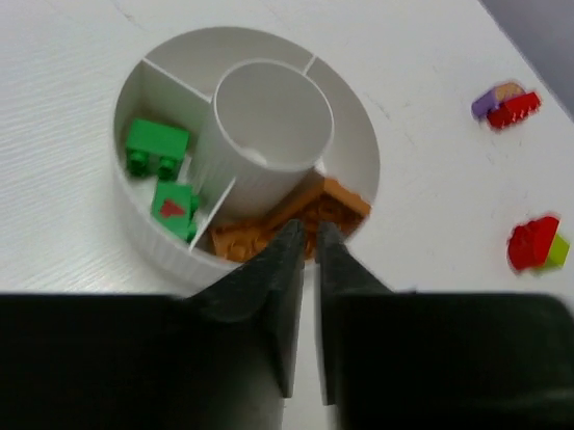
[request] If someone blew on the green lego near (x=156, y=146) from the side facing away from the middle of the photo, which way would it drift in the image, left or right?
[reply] right
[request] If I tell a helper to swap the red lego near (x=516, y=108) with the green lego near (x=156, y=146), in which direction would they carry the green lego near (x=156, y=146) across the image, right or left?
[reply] right
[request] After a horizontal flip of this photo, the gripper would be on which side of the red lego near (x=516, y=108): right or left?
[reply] right
